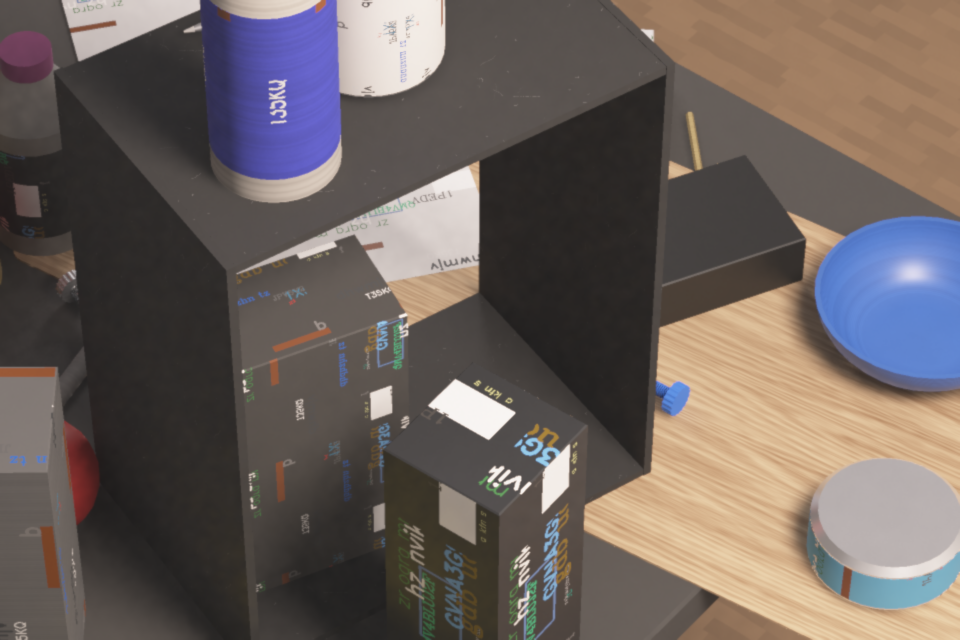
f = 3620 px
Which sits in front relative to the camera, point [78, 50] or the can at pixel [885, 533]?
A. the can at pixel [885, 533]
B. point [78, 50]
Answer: A.
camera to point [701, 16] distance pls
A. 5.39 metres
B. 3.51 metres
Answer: B.
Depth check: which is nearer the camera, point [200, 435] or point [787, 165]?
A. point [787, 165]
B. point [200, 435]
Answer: B.
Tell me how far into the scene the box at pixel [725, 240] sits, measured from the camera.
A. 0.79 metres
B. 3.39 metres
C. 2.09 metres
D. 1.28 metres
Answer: C.
